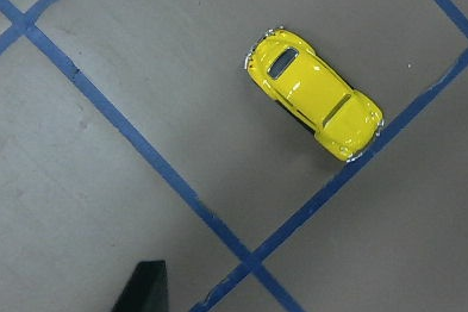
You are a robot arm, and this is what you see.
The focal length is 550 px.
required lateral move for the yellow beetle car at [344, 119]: Right
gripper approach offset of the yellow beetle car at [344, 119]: 22.8 cm
